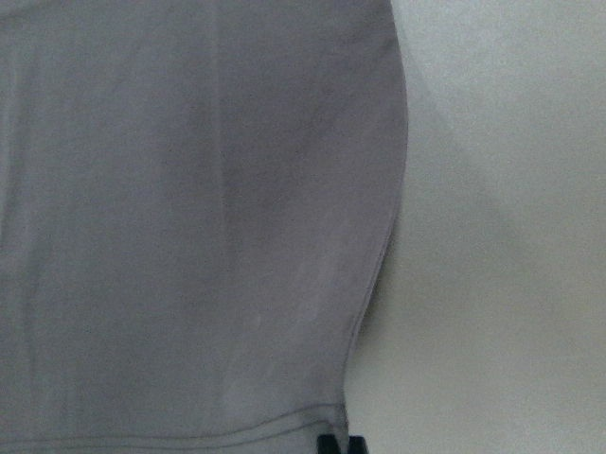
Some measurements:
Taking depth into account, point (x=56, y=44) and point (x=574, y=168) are 35.7 centimetres apart.
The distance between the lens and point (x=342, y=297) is 25.9 centimetres.
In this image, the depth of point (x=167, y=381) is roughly 28.1 centimetres.
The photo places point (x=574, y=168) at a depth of 23.8 centimetres.
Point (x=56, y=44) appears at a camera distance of 32.3 centimetres.
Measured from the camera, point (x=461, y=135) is 25.3 centimetres away.
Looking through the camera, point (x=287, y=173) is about 27.4 centimetres away.
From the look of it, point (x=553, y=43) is 24.5 centimetres from the camera.
